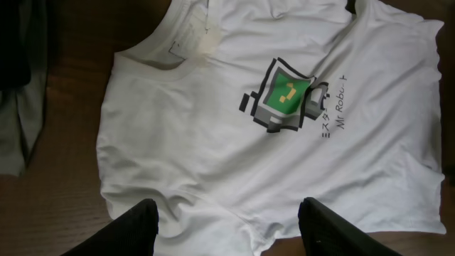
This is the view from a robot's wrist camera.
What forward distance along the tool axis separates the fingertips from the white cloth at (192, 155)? Close to 17.2 cm.
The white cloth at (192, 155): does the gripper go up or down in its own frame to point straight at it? Go down.
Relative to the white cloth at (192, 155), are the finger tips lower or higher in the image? The finger tips are lower in the image.
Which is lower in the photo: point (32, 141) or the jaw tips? In the photo, the jaw tips appear lower than point (32, 141).
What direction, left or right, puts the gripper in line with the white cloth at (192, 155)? From what I can see, left.
